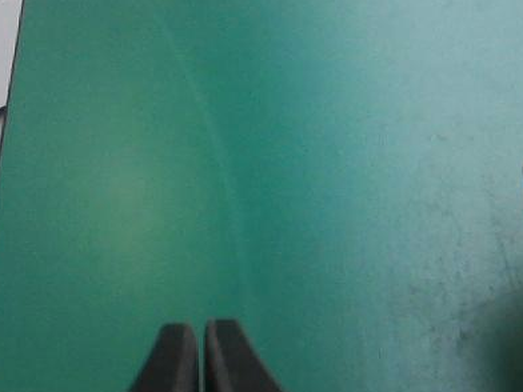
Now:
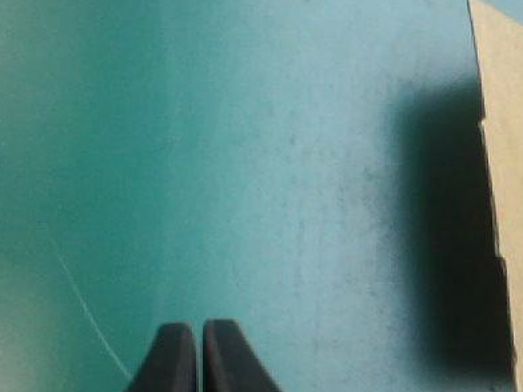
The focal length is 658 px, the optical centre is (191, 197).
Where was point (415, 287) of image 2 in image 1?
[474, 383]
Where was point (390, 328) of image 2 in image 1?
out of view
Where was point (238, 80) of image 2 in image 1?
[290, 226]
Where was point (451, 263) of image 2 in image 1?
[504, 357]
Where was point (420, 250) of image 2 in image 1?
[473, 348]
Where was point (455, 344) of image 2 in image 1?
out of view
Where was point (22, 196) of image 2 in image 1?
[131, 344]
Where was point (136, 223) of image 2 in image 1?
hidden
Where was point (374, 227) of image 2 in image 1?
[426, 333]
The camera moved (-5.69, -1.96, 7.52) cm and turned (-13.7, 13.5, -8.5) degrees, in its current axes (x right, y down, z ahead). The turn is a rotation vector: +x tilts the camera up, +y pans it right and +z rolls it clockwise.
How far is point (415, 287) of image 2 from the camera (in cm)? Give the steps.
In image 1: (474, 383)
Lens distortion: small
With the camera's turn undone = (474, 383) rotated by (13.7, -13.5, 8.5) degrees = (281, 239)
Shift in x = 281 - 415 = -134 px
Pixels from centre = 281 - 191 = 90 px
Depth = (focal length × move right - pixels from centre × move ahead) / shift = (658 × (-5.69) - 90 × 7.52) / (-134) = (-3744.02 - 676.8) / (-134) = -4420.82 / (-134) = 33.0 cm
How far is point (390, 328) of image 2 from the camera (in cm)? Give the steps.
In image 1: out of view, so can't triangulate
Depth by eye ≈ 32.1 cm
